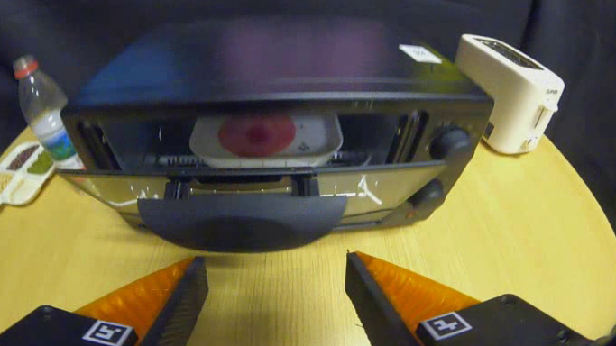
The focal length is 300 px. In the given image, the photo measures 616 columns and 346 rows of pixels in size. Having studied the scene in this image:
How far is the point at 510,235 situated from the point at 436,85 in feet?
0.835

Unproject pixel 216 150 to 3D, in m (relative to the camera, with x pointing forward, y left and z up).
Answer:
(0.267, 0.086, 0.024)

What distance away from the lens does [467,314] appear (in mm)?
78

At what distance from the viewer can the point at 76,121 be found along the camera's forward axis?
0.154 meters

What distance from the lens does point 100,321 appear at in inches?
2.70

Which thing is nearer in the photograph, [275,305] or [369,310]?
[369,310]

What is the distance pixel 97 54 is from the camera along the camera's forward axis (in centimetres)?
50.0

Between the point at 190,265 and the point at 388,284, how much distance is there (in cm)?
9.7

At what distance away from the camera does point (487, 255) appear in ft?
0.926

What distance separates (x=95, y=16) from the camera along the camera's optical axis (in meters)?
0.430

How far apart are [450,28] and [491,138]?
429 mm

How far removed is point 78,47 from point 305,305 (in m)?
0.735

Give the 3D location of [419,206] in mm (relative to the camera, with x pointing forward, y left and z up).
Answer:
(261, -104, -38)

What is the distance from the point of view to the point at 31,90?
0.208 meters

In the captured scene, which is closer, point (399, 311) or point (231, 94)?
point (399, 311)

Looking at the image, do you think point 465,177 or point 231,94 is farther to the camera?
point 465,177

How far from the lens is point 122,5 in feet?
1.427
